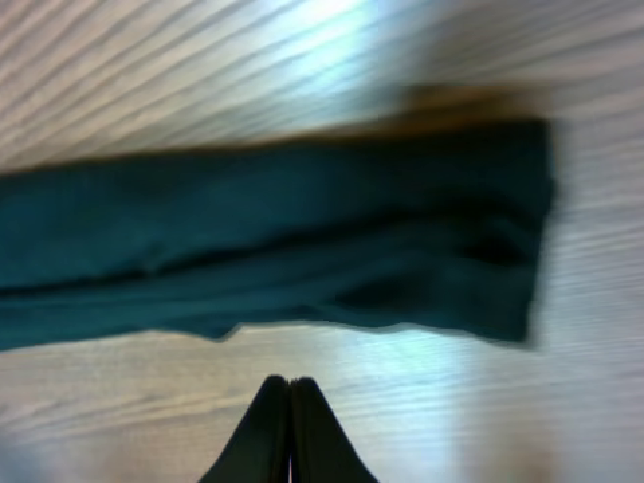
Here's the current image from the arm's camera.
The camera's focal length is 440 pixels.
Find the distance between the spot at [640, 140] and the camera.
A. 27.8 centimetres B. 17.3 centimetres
B
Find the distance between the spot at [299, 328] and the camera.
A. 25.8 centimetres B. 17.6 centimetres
A
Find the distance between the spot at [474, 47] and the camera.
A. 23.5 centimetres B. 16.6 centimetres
B
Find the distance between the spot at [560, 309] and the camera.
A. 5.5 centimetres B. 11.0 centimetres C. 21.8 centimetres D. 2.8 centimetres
C
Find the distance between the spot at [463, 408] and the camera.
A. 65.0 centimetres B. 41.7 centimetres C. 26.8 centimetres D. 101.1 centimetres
C
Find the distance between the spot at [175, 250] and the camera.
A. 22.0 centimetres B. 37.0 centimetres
A
